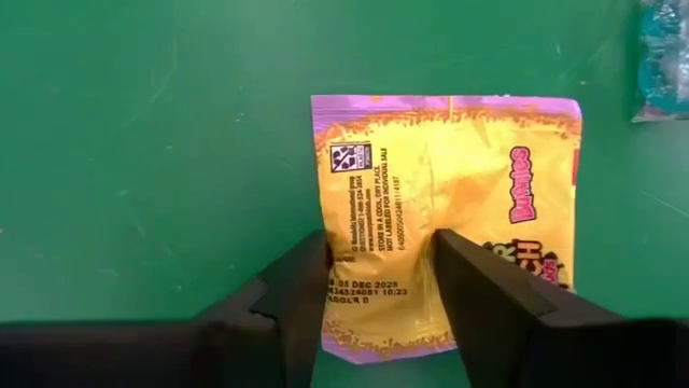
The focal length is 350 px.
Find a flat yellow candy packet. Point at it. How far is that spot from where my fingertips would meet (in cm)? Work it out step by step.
Where the fingertips would meet: pixel (378, 250), depth ≈ 10.9 cm
Flat yellow candy packet: pixel (441, 205), depth ≈ 10.4 cm
Forward = object depth - fingertip depth = 10.4 - 10.9 = -0.5 cm
Right of the fingertips ≈ 1.9 cm
Down from the fingertips ≈ -1.4 cm
Straight-line distance = √(forward² + right² + down²) = √((-0.5)² + 1.9² + (-1.4)²) = 2.4 cm
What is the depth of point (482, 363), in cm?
7.7
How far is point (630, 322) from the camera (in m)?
0.043
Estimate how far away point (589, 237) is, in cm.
11.1
